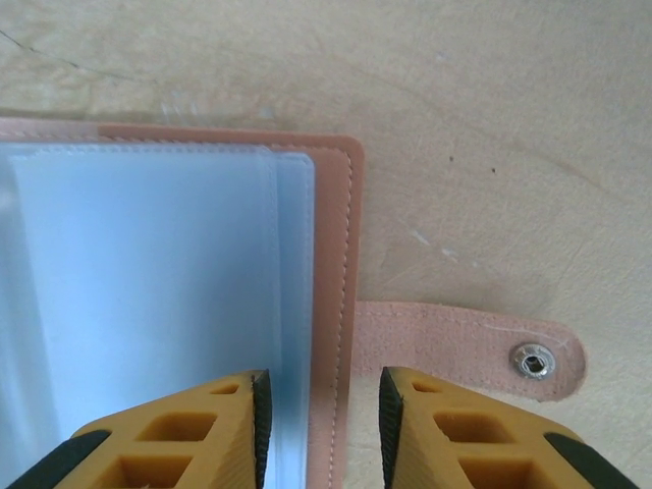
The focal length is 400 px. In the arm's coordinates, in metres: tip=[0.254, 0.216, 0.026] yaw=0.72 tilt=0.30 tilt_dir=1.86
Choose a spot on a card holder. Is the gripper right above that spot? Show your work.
Card holder: at (331, 265)
Going straight down, the gripper lands at: (320, 361)
Error right in the picture ≈ 0.002 m
Error up in the picture ≈ 0.027 m
Picture right, in the arm's axes = (cos(yaw), sin(yaw)) = (cos(0.72), sin(0.72)) = (0.752, 0.659)
Picture up, in the arm's axes = (-sin(yaw), cos(yaw)) = (-0.659, 0.752)
Move = error right · picture right + error up · picture up = 0.002 · (0.752, 0.659) + 0.027 · (-0.659, 0.752) = (-0.016, 0.022) m
Target = tip + move = (0.254, 0.216) + (-0.016, 0.022) = (0.238, 0.238) m
Length of the move = √((-0.016)² + 0.022²) = 0.027 m
Lined up (within 0.02 m)? 0.027 ≥ 0.02, so no
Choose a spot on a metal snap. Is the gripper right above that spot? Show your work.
Metal snap: at (533, 360)
Going straight down, the gripper lands at: (320, 361)
Error right in the picture ≈ 0.063 m
Error up in the picture ≈ -0.006 m
Picture right, in the arm's axes = (cos(yaw), sin(yaw)) = (cos(0.72), sin(0.72)) = (0.752, 0.659)
Picture up, in the arm's axes = (-sin(yaw), cos(yaw)) = (-0.659, 0.752)
Move = error right · picture right + error up · picture up = 0.063 · (0.752, 0.659) + (-0.006) · (-0.659, 0.752) = (0.051, 0.037) m
Target = tip + move = (0.254, 0.216) + (0.051, 0.037) = (0.305, 0.253) m
Length of the move = √(0.051² + 0.037²) = 0.063 m
Lined up (within 0.02 m)? 0.063 ≥ 0.02, so no
